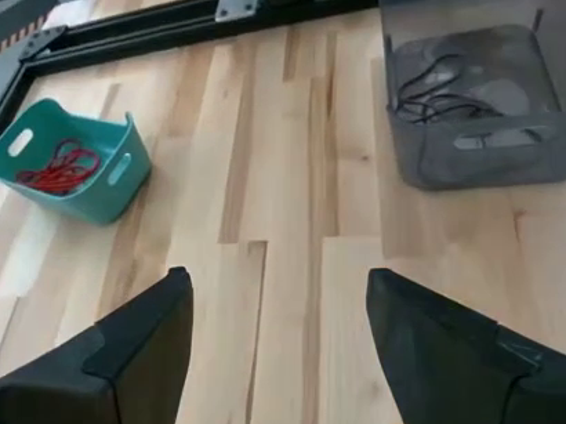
Q: Hey, is the teal basket near (24, 148) within 26 cm of your fingertips right now? Write 1 for yes and 0 for no.
A: 0
Q: Based on the wrist camera, what up or down move of the end effector aligns it with the grey basket near (530, 32)? In cm, please. Use a full sentence.
A: The vertical component of the grey basket near (530, 32)'s offset from the gripper axis, in the wrist image, is 6.8 cm up.
Q: How far does the TCP still need to travel forward to reach the level of the grey basket near (530, 32)? In cm, please. Use a full sentence.
A: The approach depth from the fingertips to the grey basket near (530, 32) is about 32.6 cm.
Q: The grey basket near (530, 32) sideways from the fingers: how far? In cm, please. Use a full sentence.
A: With respect to the gripper tips, the lateral displacement of the grey basket near (530, 32) is 24.5 cm to the right.
